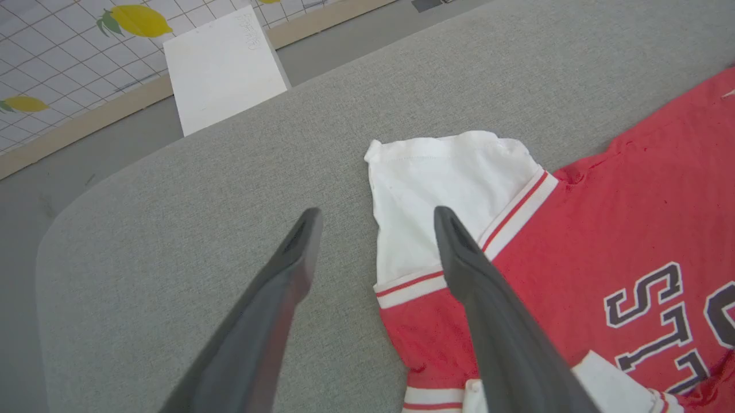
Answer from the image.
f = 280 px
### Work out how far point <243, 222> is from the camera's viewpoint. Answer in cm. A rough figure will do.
Around 24 cm.

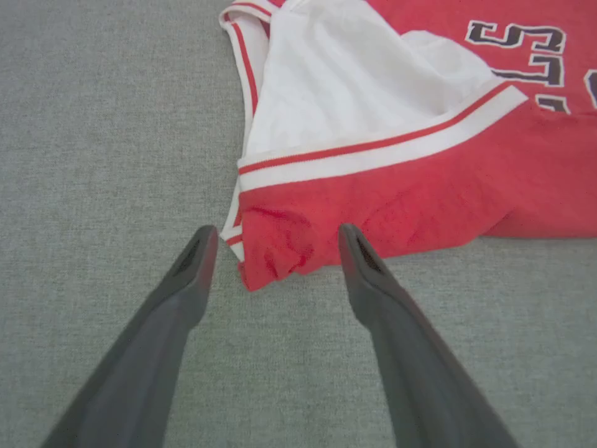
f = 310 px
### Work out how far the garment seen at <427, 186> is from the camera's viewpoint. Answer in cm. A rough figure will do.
Around 15 cm.

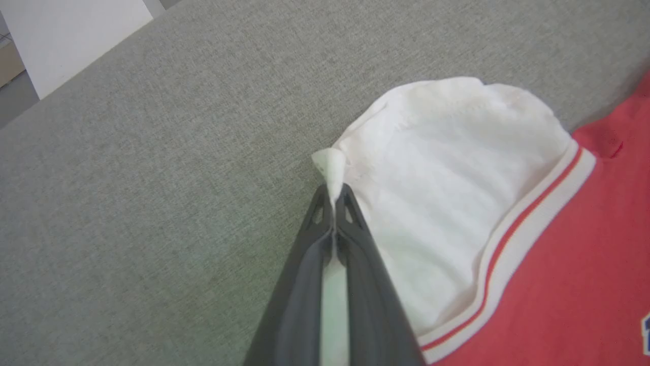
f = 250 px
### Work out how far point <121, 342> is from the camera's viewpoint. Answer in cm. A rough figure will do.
Around 11 cm.

